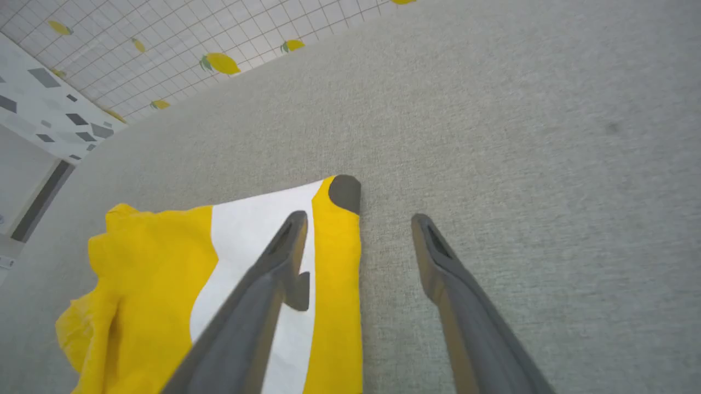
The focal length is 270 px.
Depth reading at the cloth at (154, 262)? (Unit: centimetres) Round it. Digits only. 19
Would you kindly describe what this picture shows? A gripper's two fingers reach over a folded yellow and white fabric item with dark patches on a grey surface, with a lemon-patterned grid design in the background.
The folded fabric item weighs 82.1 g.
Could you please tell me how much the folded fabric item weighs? The folded fabric item weighs 82.1 g.
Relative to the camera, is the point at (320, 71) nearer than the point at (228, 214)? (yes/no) No.
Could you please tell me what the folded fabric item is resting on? The folded fabric item is resting on a grey, textured surface.
